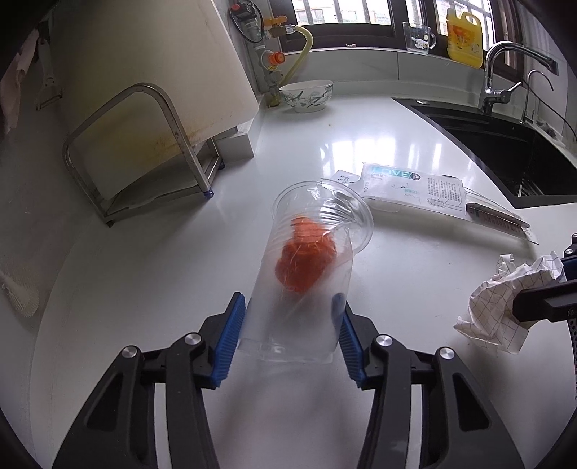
The distance from the camera to point 368,335 comes out to 8.2 cm.
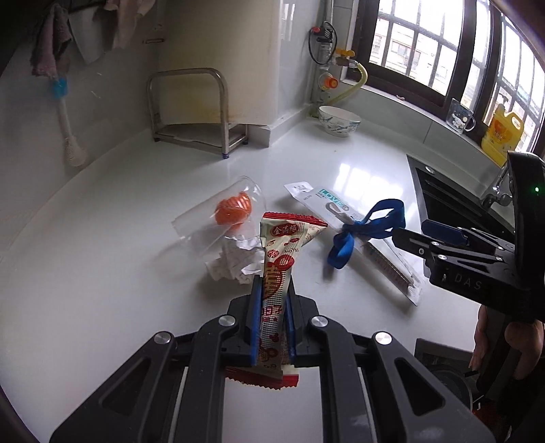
The distance from the camera to point 273,288 comes out to 10.3 cm.
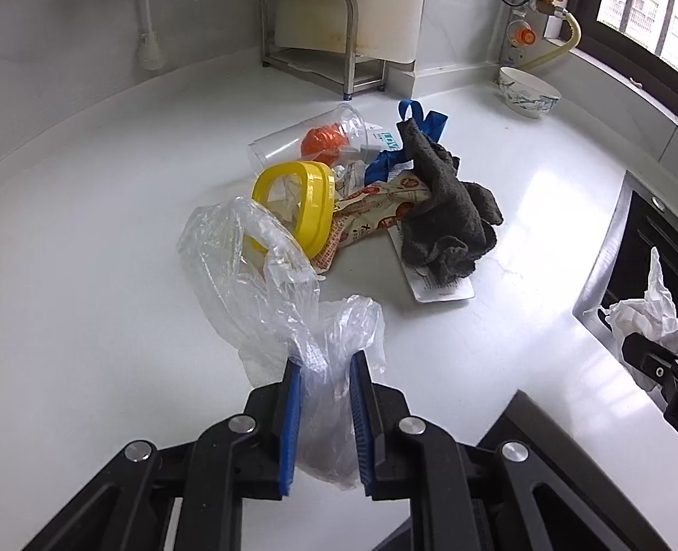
The distance from the camera to the plastic bag seen at 260,281 comes out to 12.9 cm.
